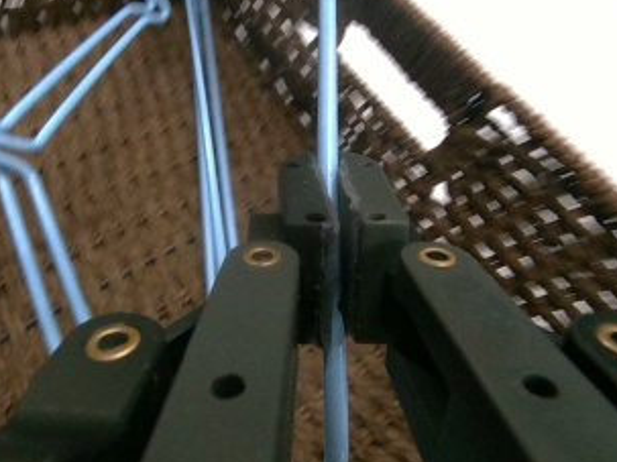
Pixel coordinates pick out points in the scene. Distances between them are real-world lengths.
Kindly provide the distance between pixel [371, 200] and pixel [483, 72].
12.0 centimetres

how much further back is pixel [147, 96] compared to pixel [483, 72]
7.9 centimetres

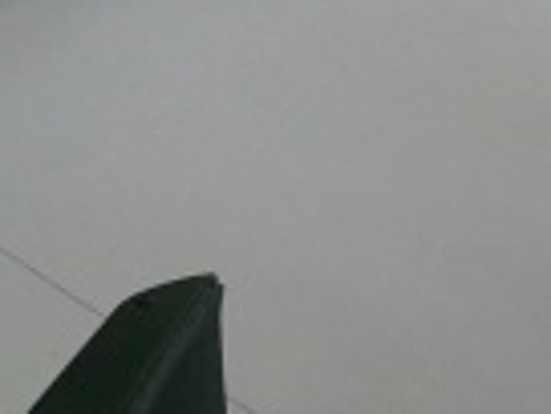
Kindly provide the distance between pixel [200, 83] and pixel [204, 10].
4.4 centimetres

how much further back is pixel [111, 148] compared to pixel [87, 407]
21.2 centimetres

